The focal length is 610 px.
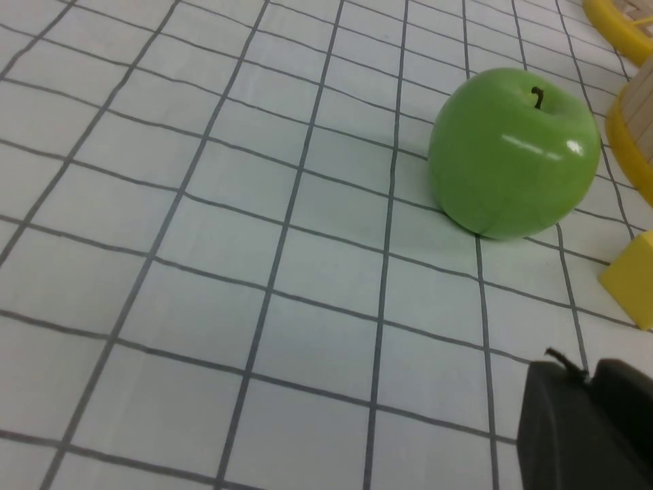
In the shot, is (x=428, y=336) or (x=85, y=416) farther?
(x=428, y=336)

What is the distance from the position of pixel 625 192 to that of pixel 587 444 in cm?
33.0

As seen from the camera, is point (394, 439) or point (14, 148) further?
point (14, 148)

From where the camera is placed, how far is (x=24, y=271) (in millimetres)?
224

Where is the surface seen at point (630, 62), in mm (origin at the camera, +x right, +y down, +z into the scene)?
(258, -155, 521)

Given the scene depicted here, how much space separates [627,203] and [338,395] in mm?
243

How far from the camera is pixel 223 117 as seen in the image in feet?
1.03

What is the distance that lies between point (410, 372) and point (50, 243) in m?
0.15

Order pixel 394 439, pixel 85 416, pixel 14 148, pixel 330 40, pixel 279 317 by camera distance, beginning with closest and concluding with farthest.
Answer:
pixel 85 416 → pixel 394 439 → pixel 279 317 → pixel 14 148 → pixel 330 40

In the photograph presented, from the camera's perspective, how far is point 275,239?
0.27 meters

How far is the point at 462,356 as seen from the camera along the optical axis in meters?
0.25

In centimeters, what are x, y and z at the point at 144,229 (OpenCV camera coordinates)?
(-7.4, -0.6, 25.2)

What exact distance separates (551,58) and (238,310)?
0.36 meters

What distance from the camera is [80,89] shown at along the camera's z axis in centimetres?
29.7

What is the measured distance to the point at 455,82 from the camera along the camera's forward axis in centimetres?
41.0

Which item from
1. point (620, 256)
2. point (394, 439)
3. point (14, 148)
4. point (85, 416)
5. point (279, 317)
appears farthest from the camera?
point (620, 256)

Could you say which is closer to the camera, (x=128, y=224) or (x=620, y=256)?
(x=128, y=224)

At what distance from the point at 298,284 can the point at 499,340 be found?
0.296 feet

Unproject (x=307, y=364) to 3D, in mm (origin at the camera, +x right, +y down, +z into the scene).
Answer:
(-7, 45, 229)

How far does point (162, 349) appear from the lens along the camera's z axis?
8.57 inches

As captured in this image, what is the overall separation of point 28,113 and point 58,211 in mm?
61

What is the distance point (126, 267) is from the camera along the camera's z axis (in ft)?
0.78

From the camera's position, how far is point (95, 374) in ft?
0.67
